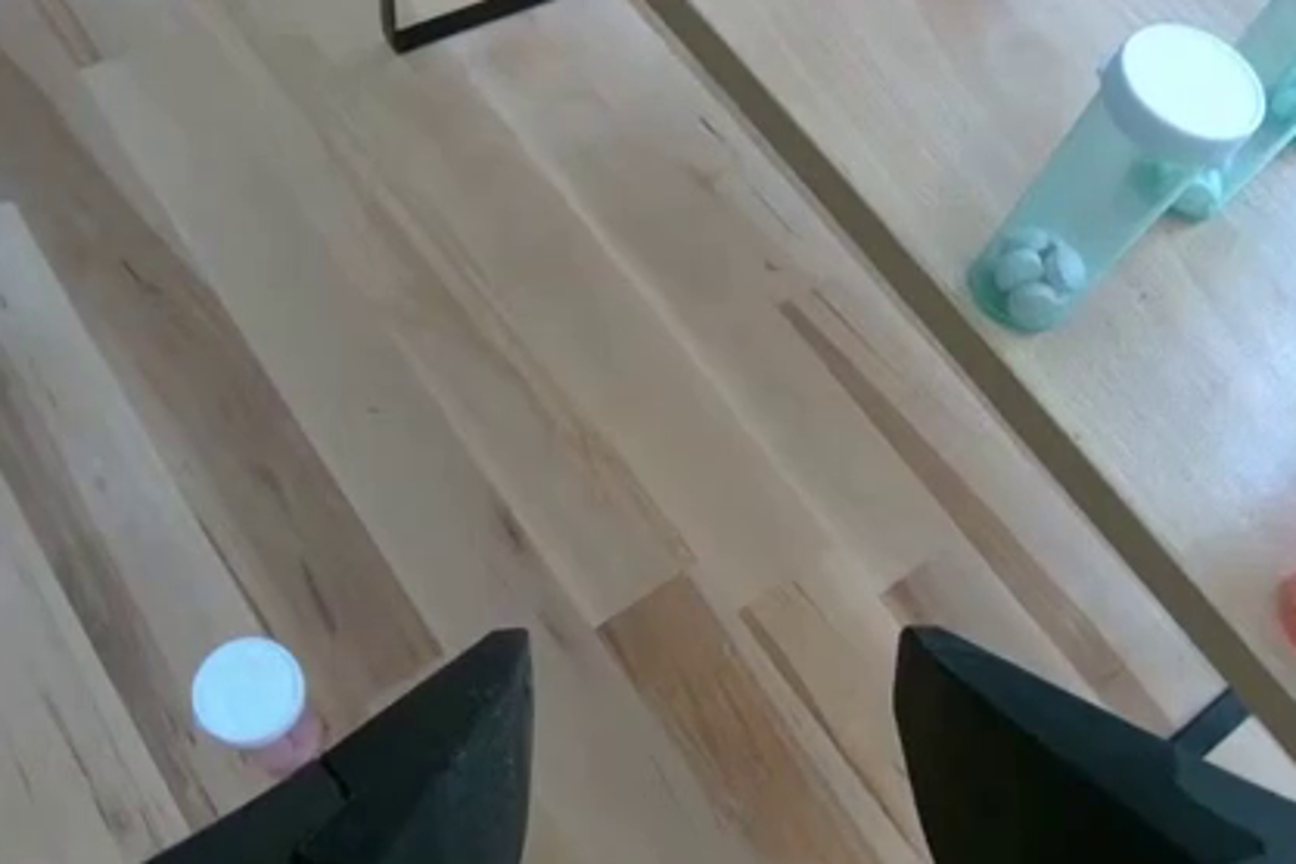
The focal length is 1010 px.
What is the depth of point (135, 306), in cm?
35.0
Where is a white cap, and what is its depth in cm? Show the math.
Location: (1179, 79)
Edge pixels: (1128, 40), (1235, 148)
Size in the image = √((1235 - 1128)² + (148 - 40)²) = 152 px
Real size ≈ 2.6 cm
Depth = focal length · real size / size in the image = 1010 · 2.6 / 152 = 17.3 cm
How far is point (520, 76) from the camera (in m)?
0.420
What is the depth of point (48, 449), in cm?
32.5
